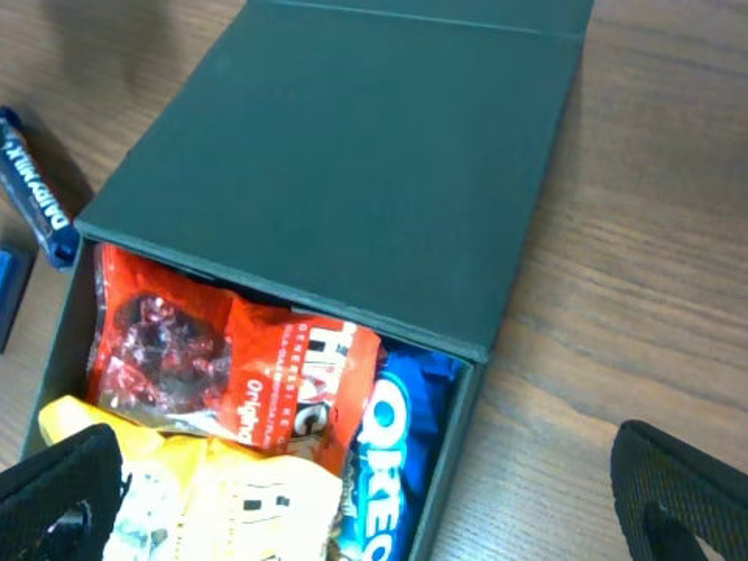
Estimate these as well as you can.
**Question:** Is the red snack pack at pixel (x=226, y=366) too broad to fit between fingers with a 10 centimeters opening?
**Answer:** No

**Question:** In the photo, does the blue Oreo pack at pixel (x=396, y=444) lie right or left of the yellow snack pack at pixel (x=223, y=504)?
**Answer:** Right

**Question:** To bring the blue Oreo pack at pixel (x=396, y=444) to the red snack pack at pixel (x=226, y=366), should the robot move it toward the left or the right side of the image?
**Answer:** Left

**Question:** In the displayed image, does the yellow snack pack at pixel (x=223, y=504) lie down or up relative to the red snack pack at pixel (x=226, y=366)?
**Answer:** Down

